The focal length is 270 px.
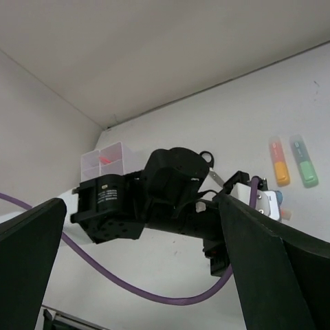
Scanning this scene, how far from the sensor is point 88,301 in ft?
2.242

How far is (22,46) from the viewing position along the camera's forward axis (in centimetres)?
91.0

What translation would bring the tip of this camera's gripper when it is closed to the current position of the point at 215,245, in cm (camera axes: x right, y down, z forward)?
(8.5, 9.5, 24.2)

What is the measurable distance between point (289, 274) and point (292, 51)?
0.785m

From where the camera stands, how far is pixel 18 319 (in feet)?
0.308

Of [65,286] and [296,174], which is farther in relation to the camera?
[65,286]

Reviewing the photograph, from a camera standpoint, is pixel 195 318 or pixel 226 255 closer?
pixel 226 255

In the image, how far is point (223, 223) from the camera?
5.67 inches

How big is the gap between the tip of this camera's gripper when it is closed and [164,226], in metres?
0.211

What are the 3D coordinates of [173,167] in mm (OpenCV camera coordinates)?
(10, 3, 311)

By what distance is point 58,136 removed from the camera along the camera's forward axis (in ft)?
3.480

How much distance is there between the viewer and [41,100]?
40.71 inches

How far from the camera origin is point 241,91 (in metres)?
0.765

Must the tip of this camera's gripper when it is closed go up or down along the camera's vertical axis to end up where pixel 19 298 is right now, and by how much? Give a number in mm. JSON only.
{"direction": "down", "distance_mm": 28}

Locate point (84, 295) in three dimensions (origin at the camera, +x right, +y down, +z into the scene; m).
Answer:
(-0.215, 0.346, 0.705)

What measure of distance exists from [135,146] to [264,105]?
1.469 feet

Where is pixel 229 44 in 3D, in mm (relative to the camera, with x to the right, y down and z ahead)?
(175, -327, 747)

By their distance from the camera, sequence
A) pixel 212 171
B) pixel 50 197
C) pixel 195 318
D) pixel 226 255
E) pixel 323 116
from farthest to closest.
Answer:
pixel 50 197
pixel 212 171
pixel 323 116
pixel 195 318
pixel 226 255

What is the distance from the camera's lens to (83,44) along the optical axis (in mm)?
852

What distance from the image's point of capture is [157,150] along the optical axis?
1.092 feet

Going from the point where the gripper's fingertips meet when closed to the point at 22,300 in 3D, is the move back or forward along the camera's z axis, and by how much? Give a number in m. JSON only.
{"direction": "back", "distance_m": 0.051}

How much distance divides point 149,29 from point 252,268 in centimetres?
78.1

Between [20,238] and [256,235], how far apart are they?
8.6 cm

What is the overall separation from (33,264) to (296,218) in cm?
47.7

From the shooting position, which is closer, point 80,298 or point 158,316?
point 158,316

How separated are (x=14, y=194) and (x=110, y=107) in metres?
0.488

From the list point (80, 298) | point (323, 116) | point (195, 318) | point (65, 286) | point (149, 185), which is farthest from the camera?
point (65, 286)
